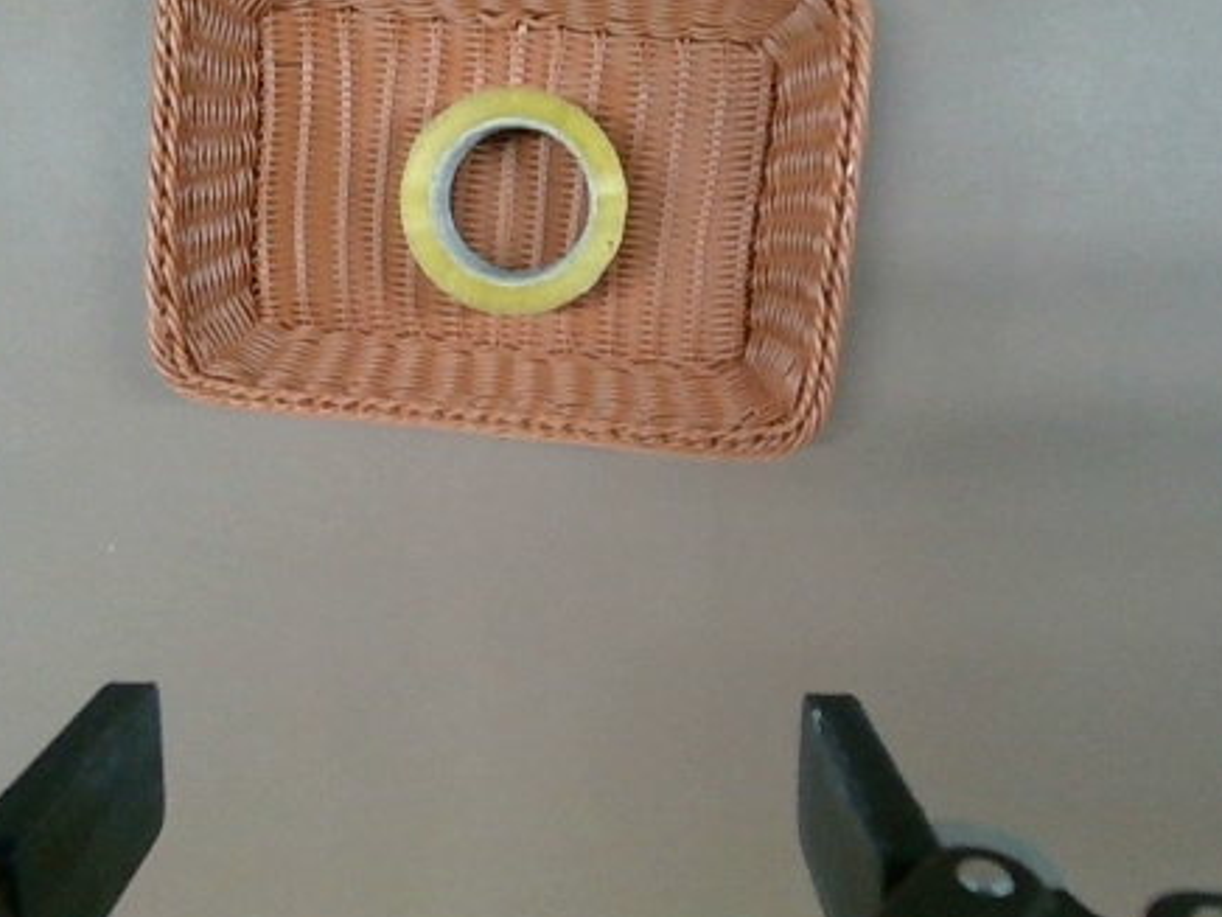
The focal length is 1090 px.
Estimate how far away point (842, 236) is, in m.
0.528
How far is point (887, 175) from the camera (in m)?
0.584
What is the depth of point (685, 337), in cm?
59.7
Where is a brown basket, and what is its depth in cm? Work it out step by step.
Position in the image: (315, 29)
Opposite edges: (153, 146), (853, 213)
Size in the image = √((853 − 153)² + (213 − 146)²) = 703 px
True size ≈ 34.4 cm
Depth = focal length × true size ÷ size in the image = 1090 × 34.4 ÷ 703 = 53.3 cm
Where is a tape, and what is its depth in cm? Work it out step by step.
Position in the image: (483, 287)
Opposite edges: (402, 200), (626, 200)
Size in the image = 626 − 402 = 224 px
True size ≈ 11.4 cm
Depth = focal length × true size ÷ size in the image = 1090 × 11.4 ÷ 224 = 55.5 cm
